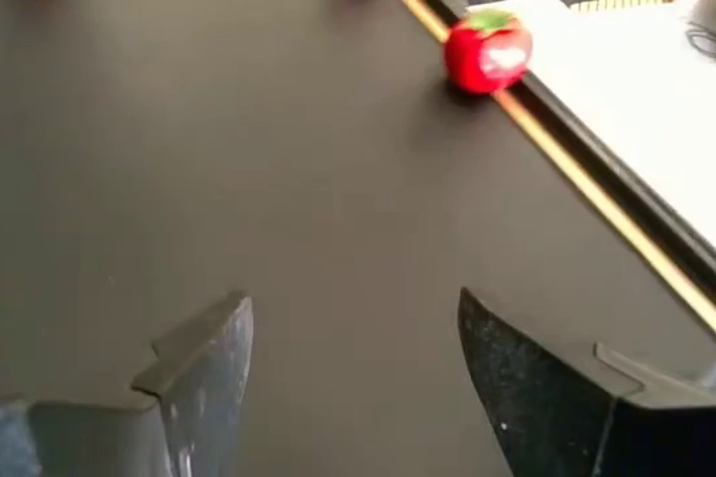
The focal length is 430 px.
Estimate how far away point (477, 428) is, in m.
0.24
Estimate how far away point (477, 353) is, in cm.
9.3
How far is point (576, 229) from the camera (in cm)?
32.2
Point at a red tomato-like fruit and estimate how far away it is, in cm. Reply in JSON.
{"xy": [489, 40], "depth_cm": 34.4}
